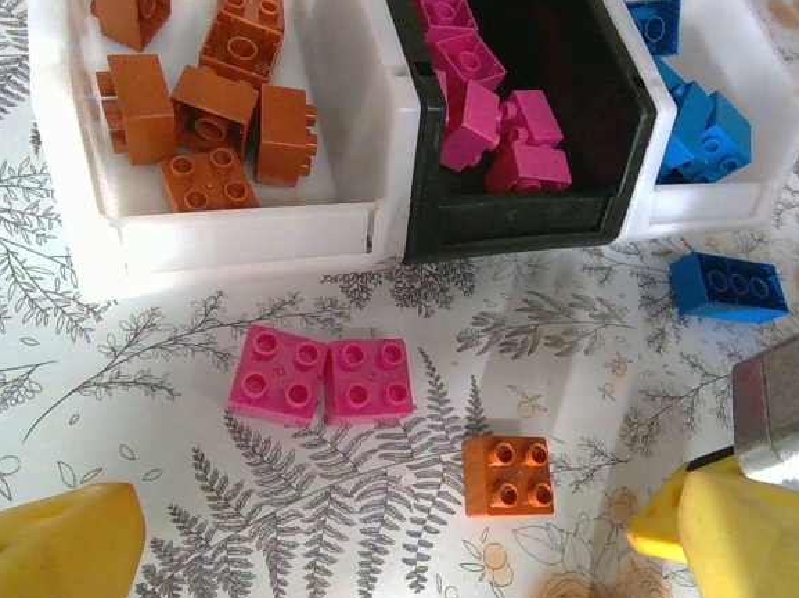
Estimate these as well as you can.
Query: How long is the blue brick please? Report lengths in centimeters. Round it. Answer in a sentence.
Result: I make the blue brick about 7 cm.
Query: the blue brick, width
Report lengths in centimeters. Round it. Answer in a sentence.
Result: I'd say 4 cm.
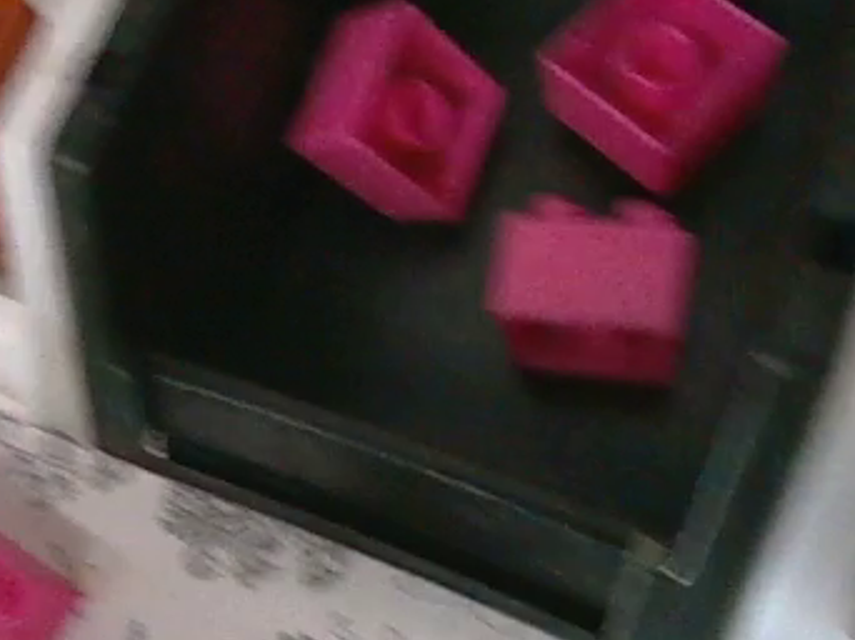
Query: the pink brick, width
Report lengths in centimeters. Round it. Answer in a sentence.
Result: I'd say 4 cm.
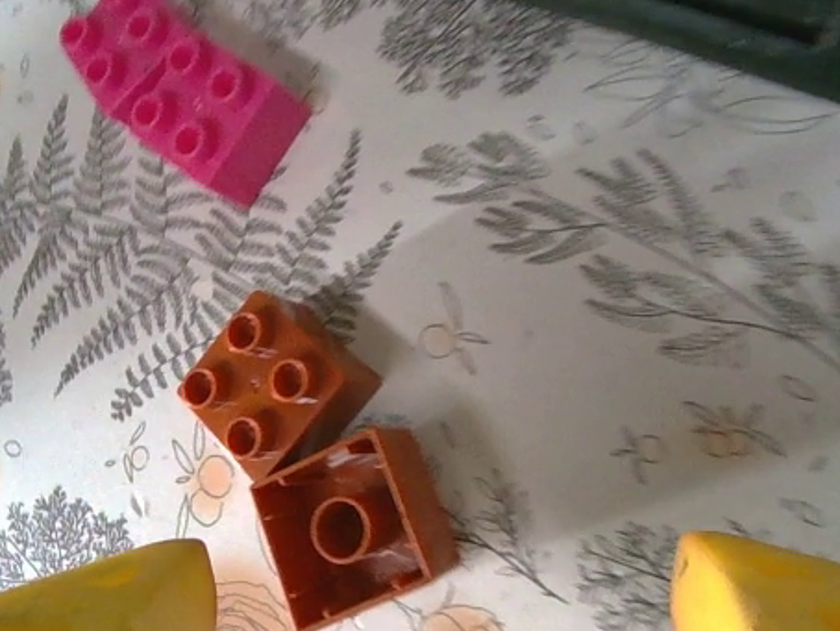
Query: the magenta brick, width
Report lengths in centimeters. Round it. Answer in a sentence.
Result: I'd say 3 cm.
